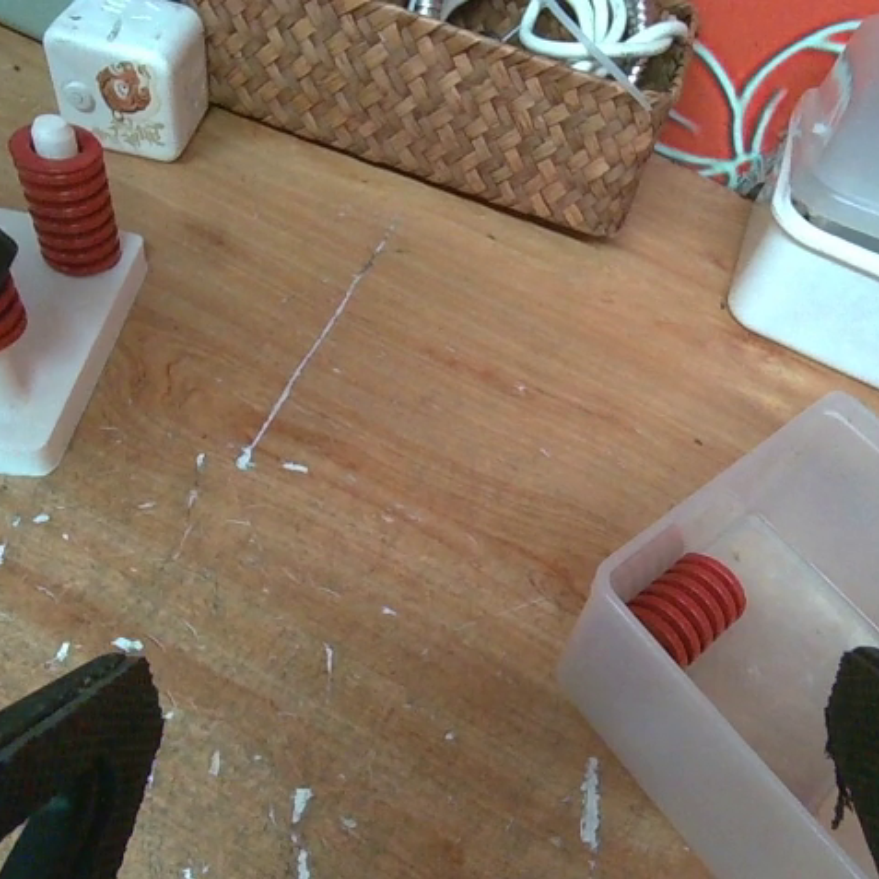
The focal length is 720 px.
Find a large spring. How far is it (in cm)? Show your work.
Location: (69, 194)
Edge pixels: (31, 207), (108, 183)
Size in the image = sqrt((108 - 31)**2 + (207 - 183)**2) = 81 px
Actual size ~ 2.9 cm
Depth = focal length * actual size / size in the image = 720 * 2.9 / 81 = 25.8 cm
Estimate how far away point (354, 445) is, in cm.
29.0
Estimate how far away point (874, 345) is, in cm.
36.9
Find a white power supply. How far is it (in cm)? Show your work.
Location: (126, 59)
Edge pixels: (54, 81), (207, 81)
Size in the image = 207 - 54 = 153 px
Actual size ~ 7.1 cm
Depth = focal length * actual size / size in the image = 720 * 7.1 / 153 = 33.4 cm
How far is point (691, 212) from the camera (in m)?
0.46
